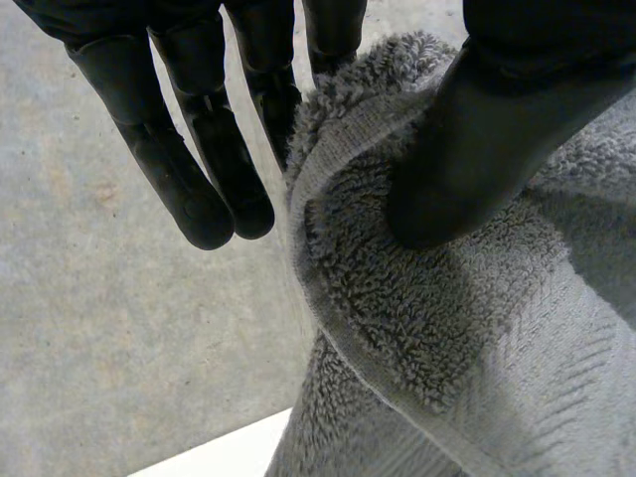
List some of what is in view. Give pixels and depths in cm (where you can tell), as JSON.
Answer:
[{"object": "towel", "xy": [417, 329]}, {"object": "wall", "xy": [100, 329], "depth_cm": 55.7}]

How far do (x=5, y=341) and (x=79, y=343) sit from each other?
8.7 cm

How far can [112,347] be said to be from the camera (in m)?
0.563

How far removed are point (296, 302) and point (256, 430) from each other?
0.686 feet

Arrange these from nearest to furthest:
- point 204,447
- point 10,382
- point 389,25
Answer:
point 10,382, point 204,447, point 389,25

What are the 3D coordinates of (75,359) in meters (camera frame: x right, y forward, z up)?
(-0.344, 0.545, -0.166)

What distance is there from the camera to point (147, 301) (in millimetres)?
581

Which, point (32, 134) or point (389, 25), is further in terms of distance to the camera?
point (389, 25)

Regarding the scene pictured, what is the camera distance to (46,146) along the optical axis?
0.540m

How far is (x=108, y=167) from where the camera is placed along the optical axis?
567 mm

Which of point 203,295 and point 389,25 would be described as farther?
point 389,25

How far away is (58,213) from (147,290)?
162 millimetres

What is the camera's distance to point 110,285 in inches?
22.18

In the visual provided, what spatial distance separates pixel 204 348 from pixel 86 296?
0.604 ft

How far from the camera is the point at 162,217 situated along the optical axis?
0.591m

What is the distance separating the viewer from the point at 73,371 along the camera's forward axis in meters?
0.544

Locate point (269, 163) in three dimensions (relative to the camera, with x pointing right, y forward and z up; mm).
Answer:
(-82, 654, 131)

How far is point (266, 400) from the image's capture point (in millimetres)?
642
